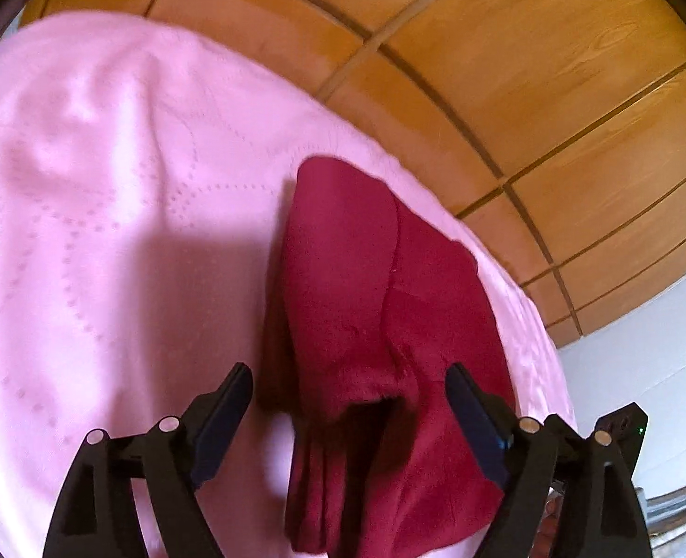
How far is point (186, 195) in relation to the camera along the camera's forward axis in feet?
0.47

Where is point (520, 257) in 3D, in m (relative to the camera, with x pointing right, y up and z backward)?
(0.467, 0.060, -0.653)

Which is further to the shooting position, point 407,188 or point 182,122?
point 407,188

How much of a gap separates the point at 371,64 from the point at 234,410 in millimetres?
445

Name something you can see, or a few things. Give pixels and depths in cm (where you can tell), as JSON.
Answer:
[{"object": "pale wall", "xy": [651, 330]}, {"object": "pink quilted blanket", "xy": [113, 213], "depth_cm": 10.6}, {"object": "dark red garment", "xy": [370, 307]}]

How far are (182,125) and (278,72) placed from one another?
10.36 inches

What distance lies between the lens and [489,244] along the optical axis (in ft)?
2.04

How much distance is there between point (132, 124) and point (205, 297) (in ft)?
0.44

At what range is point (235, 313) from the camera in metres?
0.13

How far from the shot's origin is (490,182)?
1.605 feet

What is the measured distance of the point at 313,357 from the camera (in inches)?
4.92

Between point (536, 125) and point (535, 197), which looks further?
point (535, 197)

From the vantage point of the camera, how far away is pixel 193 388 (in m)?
0.10

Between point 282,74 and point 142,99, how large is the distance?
0.27 metres

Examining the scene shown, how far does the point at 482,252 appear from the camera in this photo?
51.3cm

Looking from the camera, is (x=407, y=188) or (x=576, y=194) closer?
(x=407, y=188)

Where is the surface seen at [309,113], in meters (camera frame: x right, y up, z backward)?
(-0.038, 0.189, -0.288)

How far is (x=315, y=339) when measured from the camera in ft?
0.42
